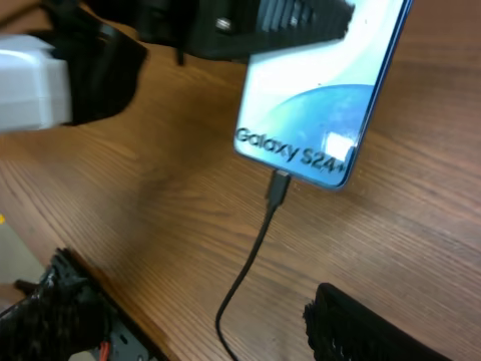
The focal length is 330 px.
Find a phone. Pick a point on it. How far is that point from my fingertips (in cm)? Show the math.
Where the fingertips would meet: pixel (195, 298), depth: about 9.5 cm
Phone: pixel (314, 83), depth: about 17.3 cm
Ahead = object depth - fingertip depth = 17.3 - 9.5 = 7.8 cm
Right of the fingertips: about 6.3 cm
Down from the fingertips: about -8.6 cm
Distance = sqrt(ahead^2 + right^2 + down^2) = sqrt(7.8^2 + 6.3^2 + (-8.6)^2) = 13.2 cm
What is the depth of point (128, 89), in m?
0.263
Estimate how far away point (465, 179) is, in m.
0.303
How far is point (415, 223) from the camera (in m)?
0.316
